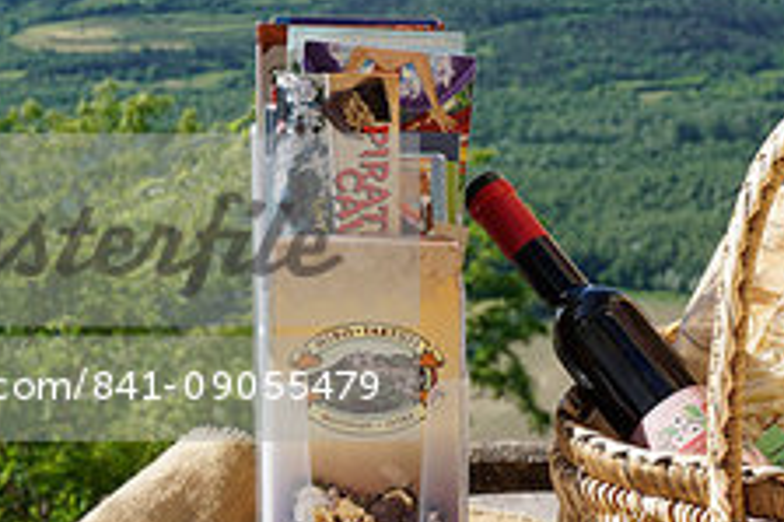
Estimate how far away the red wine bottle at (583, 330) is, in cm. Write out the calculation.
Endpoints: (468, 182), (697, 454)
Real size ~ 23.2 cm
Size in pixels = sqrt((697 - 468)**2 + (454 - 182)**2) = 356 px
Focal length ~ 1540 px
Distance = focal length * real size / size in pixels = 1540 * 23.2 / 356 = 100.4 cm
